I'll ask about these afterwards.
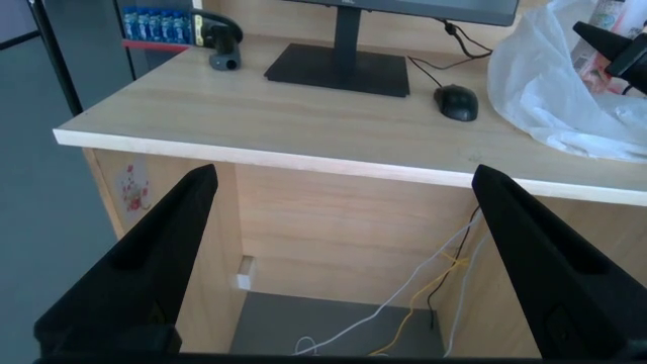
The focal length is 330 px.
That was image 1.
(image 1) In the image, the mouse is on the right.
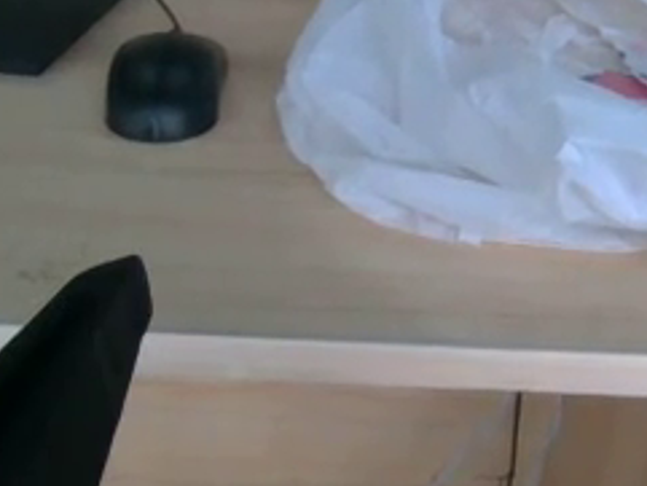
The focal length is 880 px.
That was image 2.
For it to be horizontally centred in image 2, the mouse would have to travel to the right.
